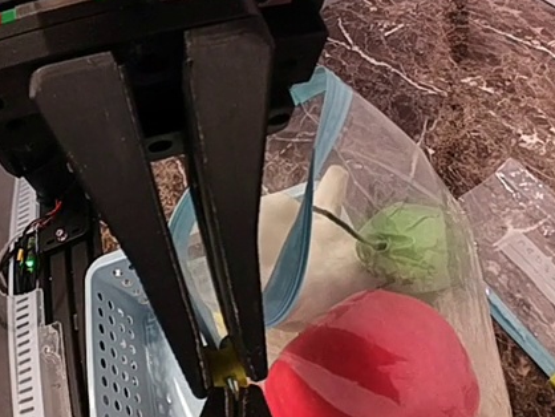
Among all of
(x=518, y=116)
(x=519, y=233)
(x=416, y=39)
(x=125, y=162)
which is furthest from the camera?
(x=416, y=39)

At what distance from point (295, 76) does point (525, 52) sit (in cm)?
51.4

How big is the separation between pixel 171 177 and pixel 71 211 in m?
0.129

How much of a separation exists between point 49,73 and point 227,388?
7.5cm

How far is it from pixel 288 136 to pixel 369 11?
0.284 meters

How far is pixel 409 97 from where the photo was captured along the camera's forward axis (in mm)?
506

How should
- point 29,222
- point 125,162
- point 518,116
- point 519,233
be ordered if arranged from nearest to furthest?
point 125,162
point 519,233
point 518,116
point 29,222

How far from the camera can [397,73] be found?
1.756 ft

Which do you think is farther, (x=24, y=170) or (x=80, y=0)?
(x=24, y=170)

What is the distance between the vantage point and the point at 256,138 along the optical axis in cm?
9.3

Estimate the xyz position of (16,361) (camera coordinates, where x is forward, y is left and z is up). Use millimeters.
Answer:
(394, 261, -162)

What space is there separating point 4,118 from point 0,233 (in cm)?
51.8

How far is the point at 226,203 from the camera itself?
0.303 feet

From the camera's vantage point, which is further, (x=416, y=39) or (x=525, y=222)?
(x=416, y=39)

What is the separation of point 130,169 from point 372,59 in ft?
1.757

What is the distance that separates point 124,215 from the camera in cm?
8.7

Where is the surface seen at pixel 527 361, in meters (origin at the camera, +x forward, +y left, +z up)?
(0.306, -0.195, -0.121)

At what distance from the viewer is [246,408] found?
8.4cm

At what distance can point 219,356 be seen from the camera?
0.100 metres

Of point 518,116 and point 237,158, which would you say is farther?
point 518,116

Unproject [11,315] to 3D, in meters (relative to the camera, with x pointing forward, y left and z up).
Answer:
(0.431, 0.288, -0.123)

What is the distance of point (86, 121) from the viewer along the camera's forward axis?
83 millimetres

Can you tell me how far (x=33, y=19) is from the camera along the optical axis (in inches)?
3.30
